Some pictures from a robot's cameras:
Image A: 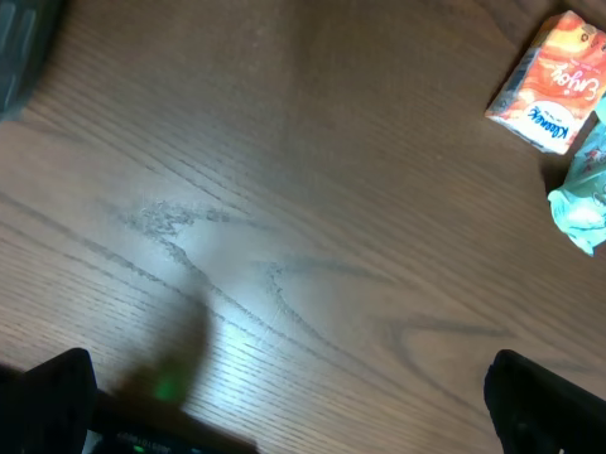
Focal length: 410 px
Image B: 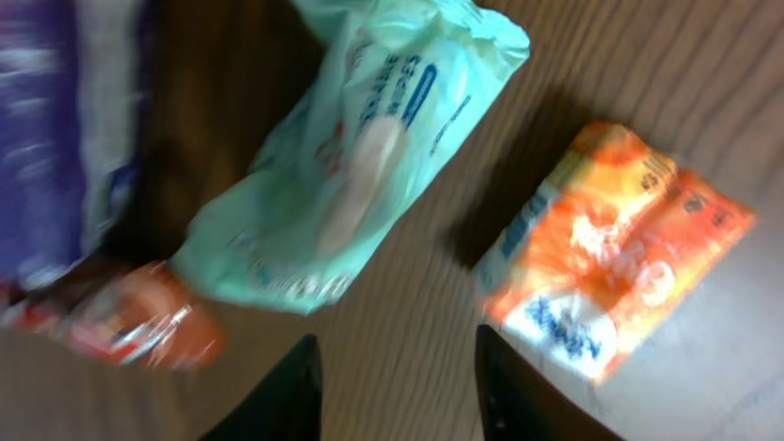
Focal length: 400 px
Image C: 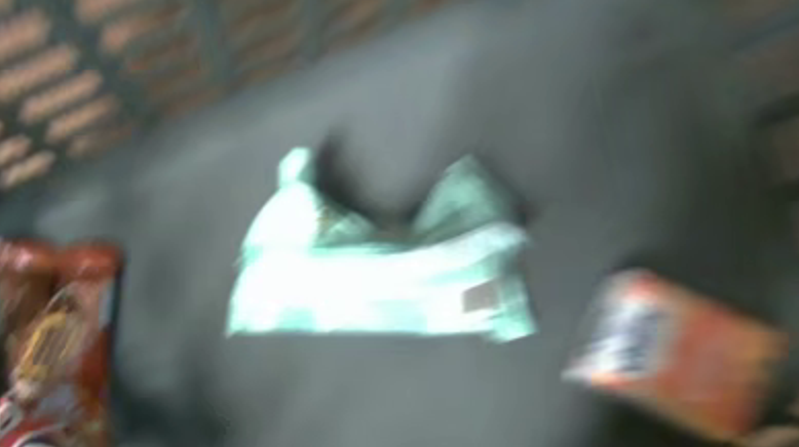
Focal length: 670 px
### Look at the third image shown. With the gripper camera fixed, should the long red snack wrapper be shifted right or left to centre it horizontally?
right

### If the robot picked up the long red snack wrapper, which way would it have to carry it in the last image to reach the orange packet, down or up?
up

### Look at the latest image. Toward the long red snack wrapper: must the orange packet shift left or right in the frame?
left

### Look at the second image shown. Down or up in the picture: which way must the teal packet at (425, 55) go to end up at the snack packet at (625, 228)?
down

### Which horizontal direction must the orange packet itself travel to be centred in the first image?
left

